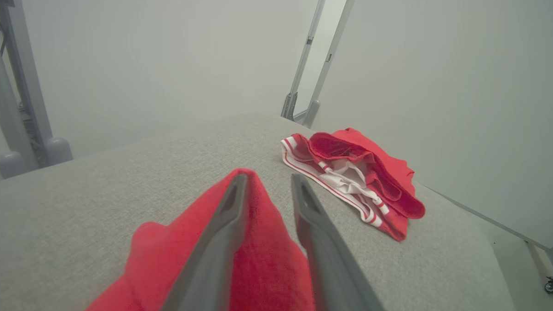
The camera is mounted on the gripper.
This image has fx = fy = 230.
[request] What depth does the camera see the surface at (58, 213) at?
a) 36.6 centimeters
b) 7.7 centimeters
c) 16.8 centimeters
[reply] c)
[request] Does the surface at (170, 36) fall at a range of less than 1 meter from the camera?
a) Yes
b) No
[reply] a)
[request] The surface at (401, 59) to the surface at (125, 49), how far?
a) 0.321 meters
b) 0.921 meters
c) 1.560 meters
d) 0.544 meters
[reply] b)
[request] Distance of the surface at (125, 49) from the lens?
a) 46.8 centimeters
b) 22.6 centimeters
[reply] a)
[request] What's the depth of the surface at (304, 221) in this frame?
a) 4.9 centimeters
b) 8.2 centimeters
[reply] b)
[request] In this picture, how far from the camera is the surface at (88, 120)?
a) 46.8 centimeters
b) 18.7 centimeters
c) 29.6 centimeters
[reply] a)
